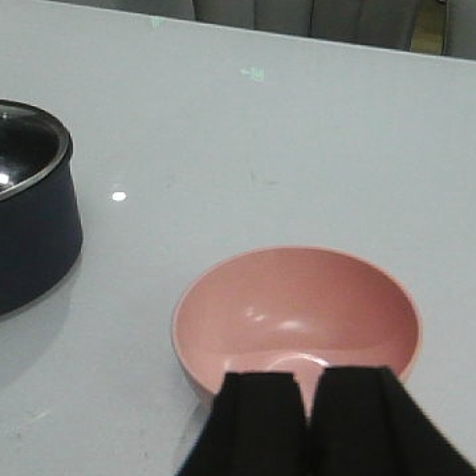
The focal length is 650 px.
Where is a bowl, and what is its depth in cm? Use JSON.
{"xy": [297, 316], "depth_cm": 41.0}
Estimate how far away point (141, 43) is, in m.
0.875
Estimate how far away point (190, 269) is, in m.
0.479
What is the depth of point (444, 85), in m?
0.760
